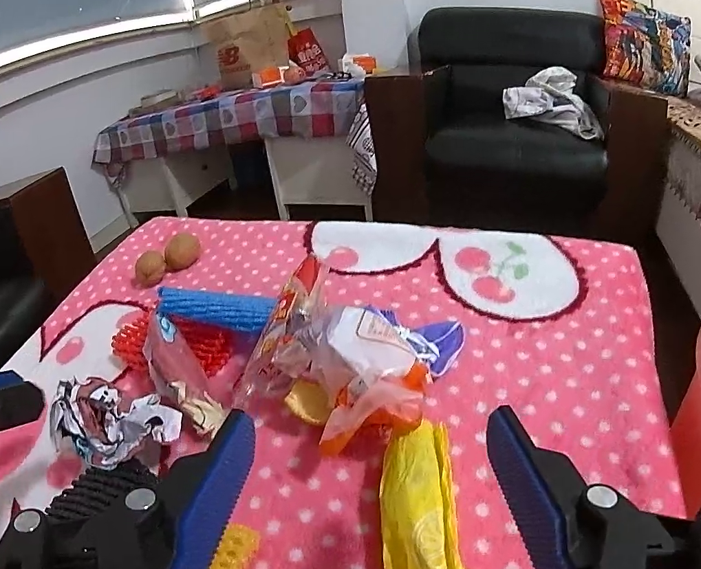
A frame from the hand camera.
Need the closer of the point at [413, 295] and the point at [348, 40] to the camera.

point at [413, 295]

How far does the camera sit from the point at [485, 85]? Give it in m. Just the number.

1.36

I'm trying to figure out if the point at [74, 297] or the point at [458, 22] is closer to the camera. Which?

point at [74, 297]

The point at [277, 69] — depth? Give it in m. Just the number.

1.52

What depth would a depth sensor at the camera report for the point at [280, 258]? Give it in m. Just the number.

0.38

